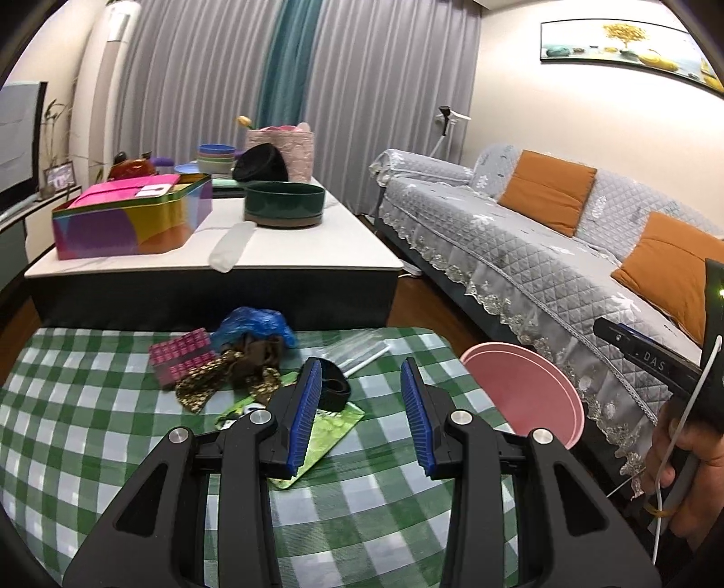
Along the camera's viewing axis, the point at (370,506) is 0.182 m out.
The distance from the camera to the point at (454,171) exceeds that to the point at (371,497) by 1.551 m.
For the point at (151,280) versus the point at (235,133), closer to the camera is the point at (151,280).
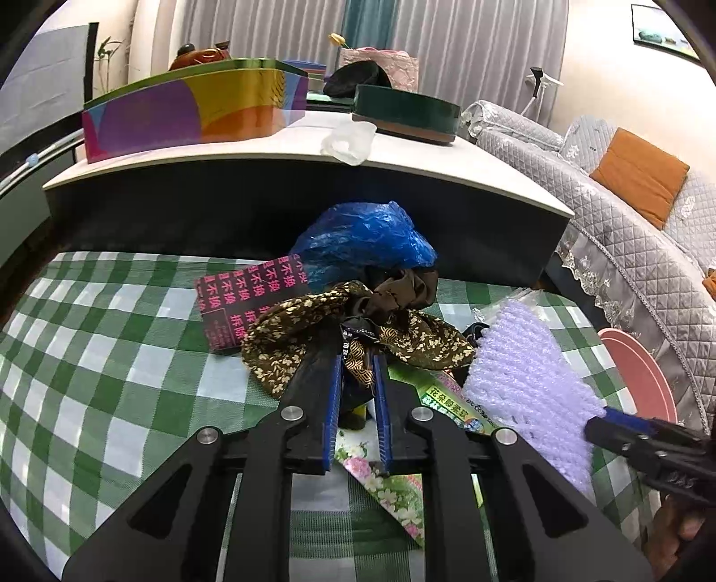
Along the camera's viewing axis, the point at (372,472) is 0.104 m out.
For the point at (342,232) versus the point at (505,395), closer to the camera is the point at (505,395).
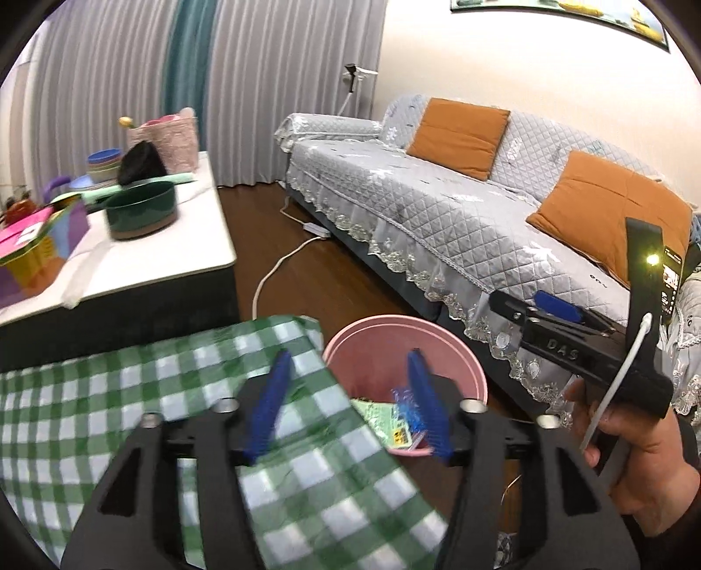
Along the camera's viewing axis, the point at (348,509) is 0.181 m out.
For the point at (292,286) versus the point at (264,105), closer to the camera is the point at (292,286).
